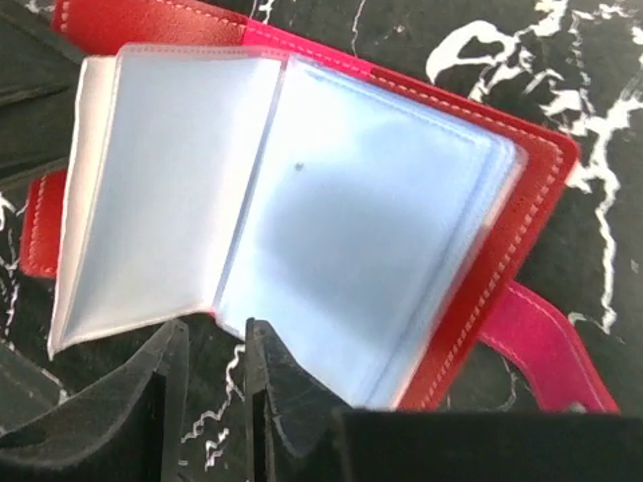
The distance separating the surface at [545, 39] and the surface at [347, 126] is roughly 5.3 cm.
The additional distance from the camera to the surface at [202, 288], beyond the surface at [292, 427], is 12.0 cm.
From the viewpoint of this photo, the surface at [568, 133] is 15.8 cm away.
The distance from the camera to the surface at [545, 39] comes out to 15.4 cm.
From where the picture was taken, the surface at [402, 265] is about 16.6 cm away.
